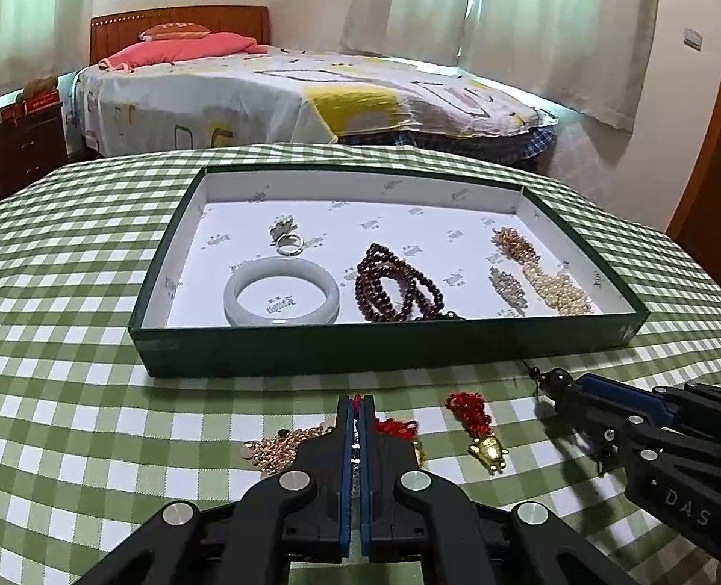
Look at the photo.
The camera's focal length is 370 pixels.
Comparing pixel column 546, row 133 and pixel column 255, row 151, the more distant object is pixel column 546, row 133.
Given pixel column 223, row 16 and pixel column 355, row 283, the farther one from the lens is pixel column 223, row 16.
For pixel column 262, row 375 versus pixel column 634, row 91, closer to the camera is pixel column 262, row 375.
By my estimate, pixel column 409, row 30 is 1588 millimeters from the camera.
